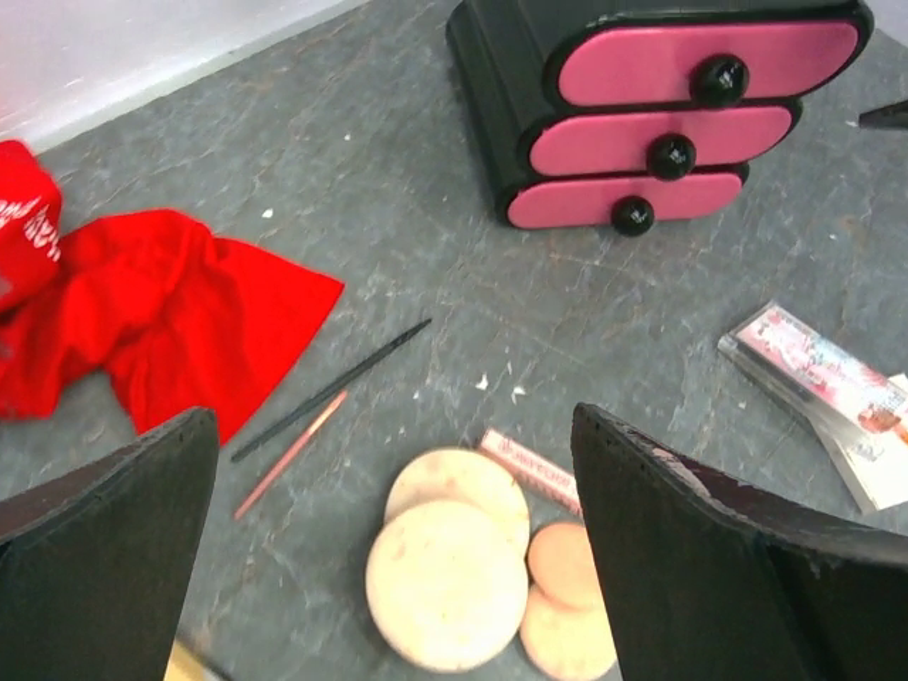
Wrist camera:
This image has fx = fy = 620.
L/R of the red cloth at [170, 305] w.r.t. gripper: left
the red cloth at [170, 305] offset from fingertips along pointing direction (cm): 20
